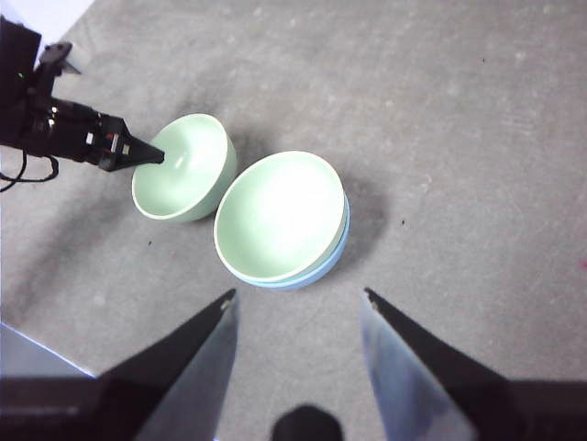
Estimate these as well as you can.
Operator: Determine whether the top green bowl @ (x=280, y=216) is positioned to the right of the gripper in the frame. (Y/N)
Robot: N.
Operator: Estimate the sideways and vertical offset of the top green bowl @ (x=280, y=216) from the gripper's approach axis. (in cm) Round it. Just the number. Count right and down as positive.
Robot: (-2, 8)
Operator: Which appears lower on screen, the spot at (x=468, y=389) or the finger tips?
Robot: The spot at (x=468, y=389).
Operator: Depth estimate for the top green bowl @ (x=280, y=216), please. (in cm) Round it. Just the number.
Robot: 44
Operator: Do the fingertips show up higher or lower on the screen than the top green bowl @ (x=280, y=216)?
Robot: Lower.
